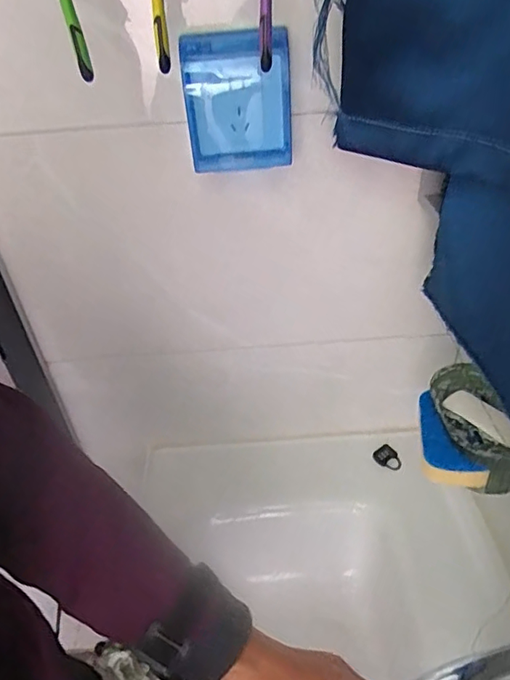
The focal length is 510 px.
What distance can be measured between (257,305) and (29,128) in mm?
326

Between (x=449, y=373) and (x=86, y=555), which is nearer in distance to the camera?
(x=86, y=555)

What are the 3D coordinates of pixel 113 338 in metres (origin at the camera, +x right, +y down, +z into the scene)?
(-0.193, -0.002, 0.693)

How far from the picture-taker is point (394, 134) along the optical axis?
42.4cm

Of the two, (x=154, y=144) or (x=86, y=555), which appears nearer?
(x=86, y=555)

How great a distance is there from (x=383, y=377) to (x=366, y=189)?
11.83 inches

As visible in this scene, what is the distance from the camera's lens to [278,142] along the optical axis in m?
0.527

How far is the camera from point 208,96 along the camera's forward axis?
19.53 inches

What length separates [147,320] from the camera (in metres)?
0.677

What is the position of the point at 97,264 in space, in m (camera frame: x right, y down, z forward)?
(-0.195, -0.093, 0.627)

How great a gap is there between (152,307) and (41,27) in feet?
1.052

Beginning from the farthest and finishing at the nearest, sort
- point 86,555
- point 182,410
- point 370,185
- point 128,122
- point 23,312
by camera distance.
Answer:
point 182,410
point 23,312
point 370,185
point 128,122
point 86,555

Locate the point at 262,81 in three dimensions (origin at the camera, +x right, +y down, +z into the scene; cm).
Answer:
(0.7, -24.9, 48.7)

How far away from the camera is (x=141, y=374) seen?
2.394ft

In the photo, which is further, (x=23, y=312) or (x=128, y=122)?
(x=23, y=312)

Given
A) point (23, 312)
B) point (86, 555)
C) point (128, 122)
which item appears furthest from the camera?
point (23, 312)

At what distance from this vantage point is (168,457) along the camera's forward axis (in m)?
0.806

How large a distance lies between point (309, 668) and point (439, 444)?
24.2 centimetres

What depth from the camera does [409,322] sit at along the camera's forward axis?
0.696 meters

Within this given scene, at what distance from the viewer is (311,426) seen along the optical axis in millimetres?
822

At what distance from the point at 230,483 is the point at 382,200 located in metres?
0.475

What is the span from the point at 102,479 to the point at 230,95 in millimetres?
379

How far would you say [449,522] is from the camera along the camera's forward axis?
700mm
